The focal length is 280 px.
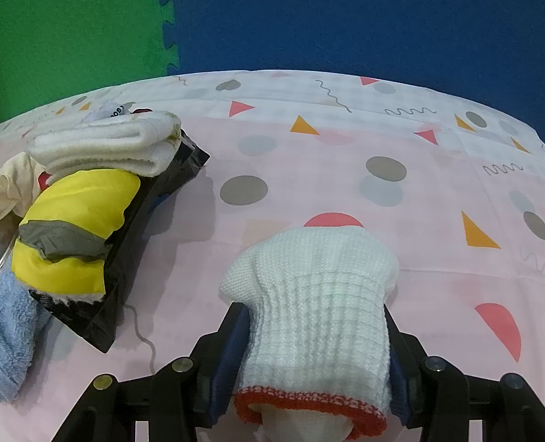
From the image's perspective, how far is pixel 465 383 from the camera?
0.055 metres

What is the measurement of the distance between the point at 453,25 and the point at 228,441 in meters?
0.454

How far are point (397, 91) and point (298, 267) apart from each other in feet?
0.989

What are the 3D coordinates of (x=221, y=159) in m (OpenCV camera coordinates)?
(-0.039, -0.046, 0.209)

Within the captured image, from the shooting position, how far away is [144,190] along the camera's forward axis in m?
0.141

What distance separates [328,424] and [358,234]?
79 mm

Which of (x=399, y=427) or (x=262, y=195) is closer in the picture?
(x=399, y=427)

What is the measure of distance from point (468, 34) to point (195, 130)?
36.4 cm

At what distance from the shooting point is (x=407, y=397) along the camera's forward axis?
60mm

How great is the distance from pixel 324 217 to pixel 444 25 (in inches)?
12.93

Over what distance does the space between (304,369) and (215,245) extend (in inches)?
3.55

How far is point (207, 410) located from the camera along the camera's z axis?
6.1cm

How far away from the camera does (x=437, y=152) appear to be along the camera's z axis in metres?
0.213

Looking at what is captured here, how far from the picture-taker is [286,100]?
0.279 metres

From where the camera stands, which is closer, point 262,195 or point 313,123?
point 262,195

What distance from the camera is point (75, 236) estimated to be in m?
0.091

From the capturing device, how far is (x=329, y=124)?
24.2cm

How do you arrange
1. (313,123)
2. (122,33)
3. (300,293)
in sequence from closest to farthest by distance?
(300,293)
(313,123)
(122,33)

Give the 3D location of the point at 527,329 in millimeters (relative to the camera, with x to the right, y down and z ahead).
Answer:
(140, 59, 100)

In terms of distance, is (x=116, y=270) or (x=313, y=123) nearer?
(x=116, y=270)

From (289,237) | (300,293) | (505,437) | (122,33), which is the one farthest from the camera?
(122,33)

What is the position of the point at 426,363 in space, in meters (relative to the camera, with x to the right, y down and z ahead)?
(0.046, 0.043, 0.068)

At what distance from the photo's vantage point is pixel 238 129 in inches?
9.45
